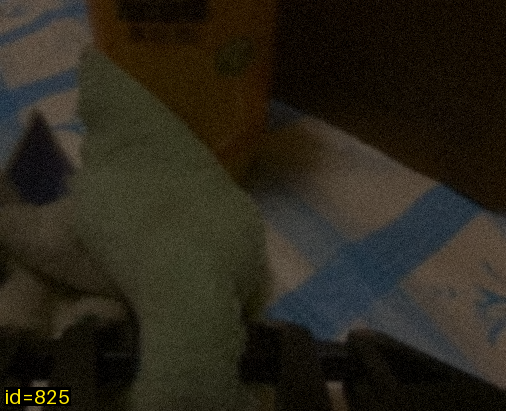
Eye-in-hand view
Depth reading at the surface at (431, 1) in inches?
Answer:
6.6 inches
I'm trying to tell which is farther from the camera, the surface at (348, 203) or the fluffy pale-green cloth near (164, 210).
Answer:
the surface at (348, 203)
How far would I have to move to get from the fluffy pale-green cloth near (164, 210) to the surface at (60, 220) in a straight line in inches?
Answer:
1.8 inches
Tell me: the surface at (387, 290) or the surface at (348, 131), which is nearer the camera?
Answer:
the surface at (387, 290)
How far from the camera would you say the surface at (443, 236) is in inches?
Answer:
8.3 inches
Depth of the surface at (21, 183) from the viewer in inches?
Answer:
6.4 inches
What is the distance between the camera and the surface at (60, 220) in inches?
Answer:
5.4 inches
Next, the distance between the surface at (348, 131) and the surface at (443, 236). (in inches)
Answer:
3.5 inches
